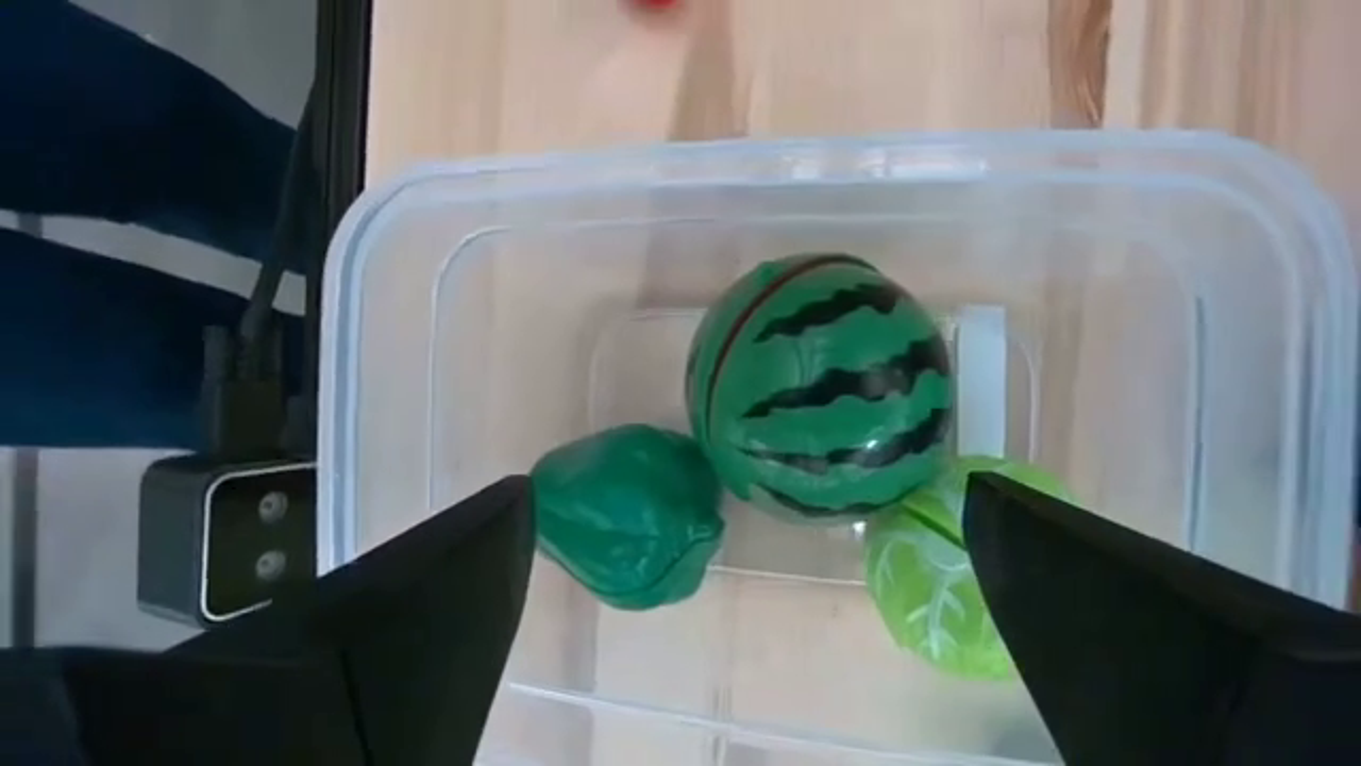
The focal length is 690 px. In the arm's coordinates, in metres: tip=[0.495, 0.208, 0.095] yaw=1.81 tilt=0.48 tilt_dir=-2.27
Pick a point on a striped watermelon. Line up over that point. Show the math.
Striped watermelon: at (819, 415)
Going straight down, the gripper lands at: (792, 479)
Gap right in the image ≈ 0.005 m
Gap up in the image ≈ 0.013 m
Image right, in the arm's axes = (cos(yaw), sin(yaw)) = (cos(1.81), sin(1.81)) = (-0.237, 0.972)
Image up, in the arm's axes = (-sin(yaw), cos(yaw)) = (-0.972, -0.237)
Move = gap right · image right + gap up · image up = 0.005 · (-0.237, 0.972) + 0.013 · (-0.972, -0.237) = (-0.014, 0.002) m
Target = tip + move = (0.495, 0.208) + (-0.014, 0.002) = (0.481, 0.210) m
Length of the move = √((-0.014)² + 0.002²) = 0.014 m
Lined up before the move (within 0.02 m)? 0.014 < 0.02, so yes
